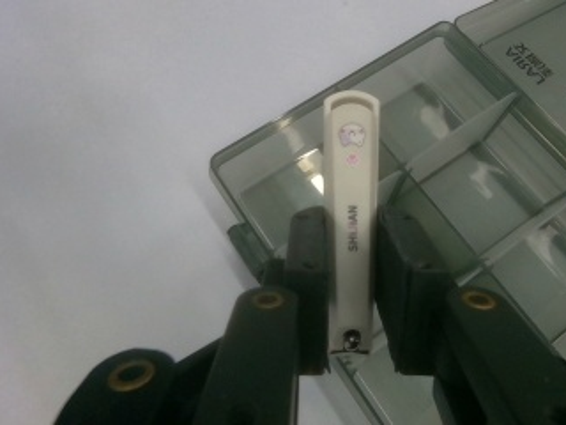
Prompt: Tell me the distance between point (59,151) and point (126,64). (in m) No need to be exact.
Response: approx. 0.06 meters

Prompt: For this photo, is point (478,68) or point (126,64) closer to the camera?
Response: point (478,68)

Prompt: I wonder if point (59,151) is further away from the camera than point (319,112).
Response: yep

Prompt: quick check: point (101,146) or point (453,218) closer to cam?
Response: point (453,218)

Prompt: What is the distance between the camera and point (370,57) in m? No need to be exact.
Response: approx. 0.22 meters

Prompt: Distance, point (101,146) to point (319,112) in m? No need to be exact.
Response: approx. 0.12 meters

